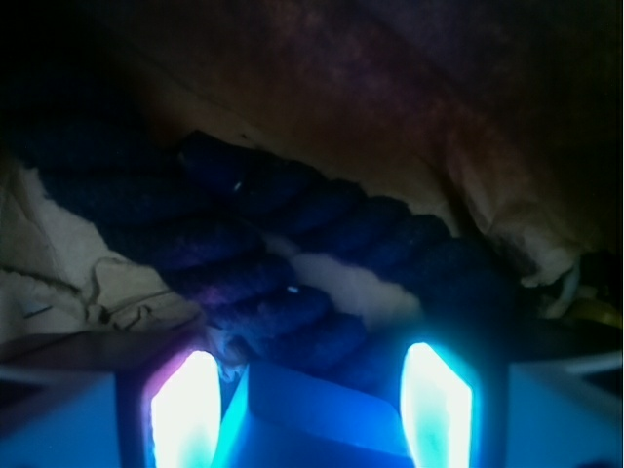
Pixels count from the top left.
camera range to point (146, 84): 6.3 cm
3D distance between point (295, 188) and point (533, 244): 5.2 cm
real distance point (196, 50) to point (265, 25): 1.5 cm
estimated depth of point (265, 25): 6.3 cm
depth to point (479, 161): 7.0 cm
